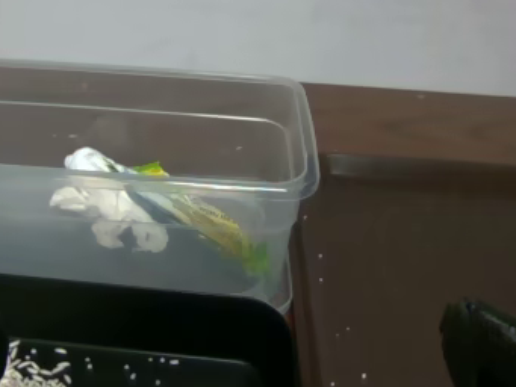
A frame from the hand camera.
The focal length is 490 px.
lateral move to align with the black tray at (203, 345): left 9 mm
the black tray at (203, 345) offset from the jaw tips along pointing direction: 127 mm
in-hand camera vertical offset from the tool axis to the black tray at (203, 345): down 144 mm
